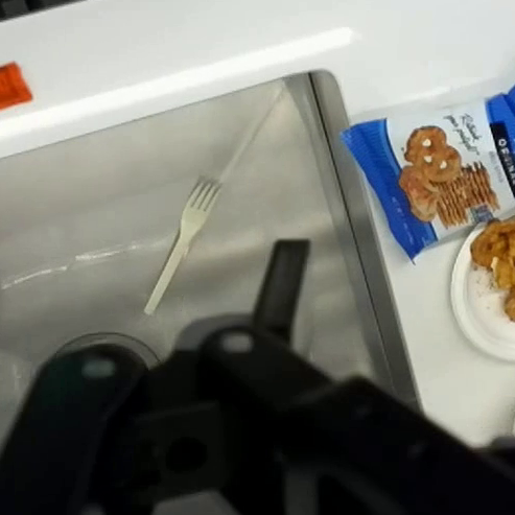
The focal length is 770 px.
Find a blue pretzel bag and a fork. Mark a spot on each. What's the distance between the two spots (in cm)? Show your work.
Blue pretzel bag: at (461, 159), depth ≈ 54.7 cm
Fork: at (205, 193), depth ≈ 75.2 cm
Offset across the image ≈ 22.8 cm
Depth offset = 75.2 − 54.7 = 20.5 cm
Total distance = √(offset across the image² + depth offset²) = √(22.8² + 20.5²) = 30.7 cm
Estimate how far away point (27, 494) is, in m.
0.084
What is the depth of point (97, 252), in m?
0.747
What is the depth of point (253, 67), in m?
0.545
